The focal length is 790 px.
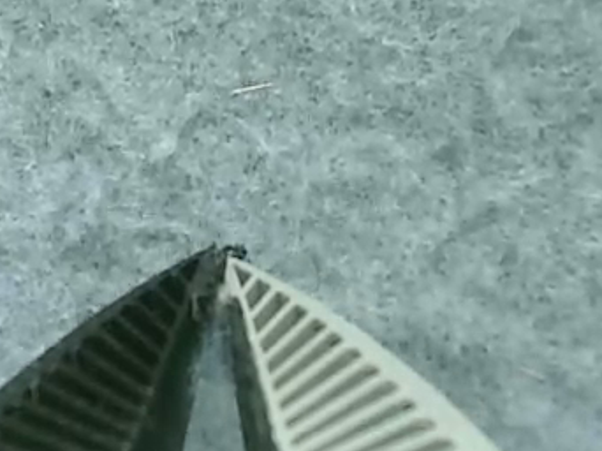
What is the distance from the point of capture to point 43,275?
0.466ft

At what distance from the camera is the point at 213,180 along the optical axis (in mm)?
139

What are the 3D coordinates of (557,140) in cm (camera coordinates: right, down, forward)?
(4.2, -1.4, 13.5)

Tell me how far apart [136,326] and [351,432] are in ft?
0.113

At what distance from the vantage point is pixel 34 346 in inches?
5.62

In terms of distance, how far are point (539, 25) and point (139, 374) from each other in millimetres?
87

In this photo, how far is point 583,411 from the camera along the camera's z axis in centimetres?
13.3

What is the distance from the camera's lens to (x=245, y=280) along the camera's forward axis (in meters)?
0.124

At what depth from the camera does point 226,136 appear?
0.456ft

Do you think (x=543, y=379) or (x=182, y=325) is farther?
(x=543, y=379)

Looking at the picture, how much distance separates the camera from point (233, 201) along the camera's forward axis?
139 mm

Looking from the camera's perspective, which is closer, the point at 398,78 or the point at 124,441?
the point at 124,441

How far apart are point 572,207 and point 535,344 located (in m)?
0.023

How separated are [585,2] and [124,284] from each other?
0.092 metres

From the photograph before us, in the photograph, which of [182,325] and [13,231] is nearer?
[182,325]

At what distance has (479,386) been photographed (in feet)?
0.442

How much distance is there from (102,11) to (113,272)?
0.048m

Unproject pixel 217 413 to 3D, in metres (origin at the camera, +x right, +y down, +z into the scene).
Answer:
(-0.014, 0.031, 0.135)

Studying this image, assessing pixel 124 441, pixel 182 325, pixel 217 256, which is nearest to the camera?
pixel 124 441

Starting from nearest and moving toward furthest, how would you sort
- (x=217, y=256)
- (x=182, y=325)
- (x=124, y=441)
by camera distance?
(x=124, y=441), (x=182, y=325), (x=217, y=256)

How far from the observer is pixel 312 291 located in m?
0.138

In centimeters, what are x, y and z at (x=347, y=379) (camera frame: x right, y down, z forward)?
(0.6, 1.9, 10.0)
